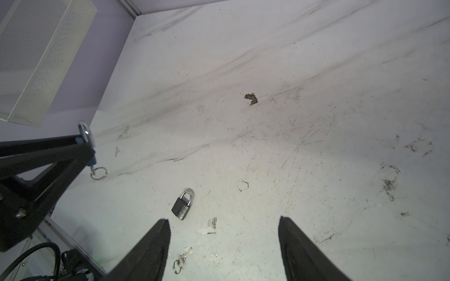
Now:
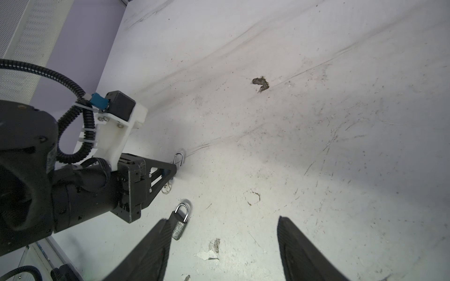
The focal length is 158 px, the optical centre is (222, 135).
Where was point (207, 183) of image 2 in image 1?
[207, 175]
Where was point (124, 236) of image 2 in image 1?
[133, 221]
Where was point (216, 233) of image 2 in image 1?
[214, 213]
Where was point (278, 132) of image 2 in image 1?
[263, 136]
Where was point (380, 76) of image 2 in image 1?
[334, 99]
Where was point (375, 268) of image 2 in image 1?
[324, 230]
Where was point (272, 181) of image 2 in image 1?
[258, 173]
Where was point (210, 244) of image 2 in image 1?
[209, 222]
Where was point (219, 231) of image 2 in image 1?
[216, 211]
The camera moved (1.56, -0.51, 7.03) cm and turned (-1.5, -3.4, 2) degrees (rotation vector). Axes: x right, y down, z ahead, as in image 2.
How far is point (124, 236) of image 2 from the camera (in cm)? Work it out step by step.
Match in image 1: (133, 221)
Lens distortion: small, but non-square pixels can throw off triangulation
Estimated depth ~ 31.2 cm
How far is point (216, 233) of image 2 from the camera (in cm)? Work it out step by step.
Match in image 1: (214, 213)
Lens distortion: small, but non-square pixels can throw off triangulation
Estimated depth ~ 23.7 cm
